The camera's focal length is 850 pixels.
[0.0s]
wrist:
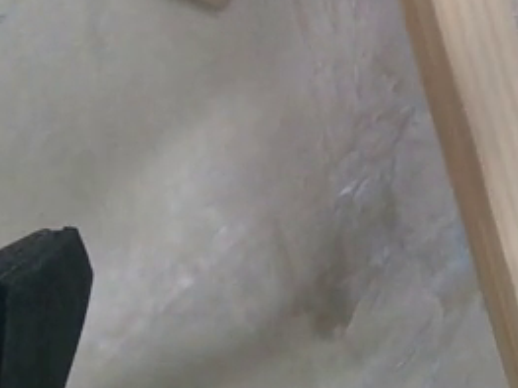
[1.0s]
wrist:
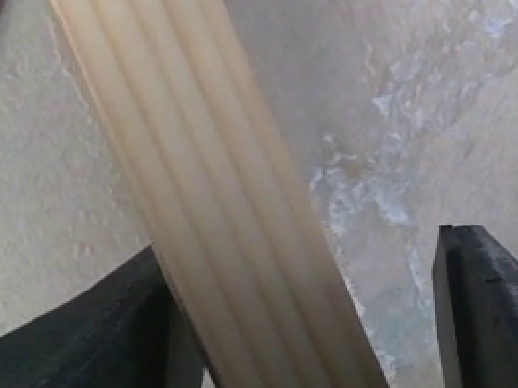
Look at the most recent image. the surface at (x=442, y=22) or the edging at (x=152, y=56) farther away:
The surface at (x=442, y=22)
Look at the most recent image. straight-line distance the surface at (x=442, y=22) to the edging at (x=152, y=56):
13 centimeters
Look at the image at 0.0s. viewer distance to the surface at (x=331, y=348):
26 centimeters
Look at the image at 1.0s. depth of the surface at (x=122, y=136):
11 centimeters
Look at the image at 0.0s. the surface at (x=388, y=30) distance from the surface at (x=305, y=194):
6 centimeters
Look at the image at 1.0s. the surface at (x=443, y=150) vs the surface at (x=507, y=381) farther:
The surface at (x=443, y=150)
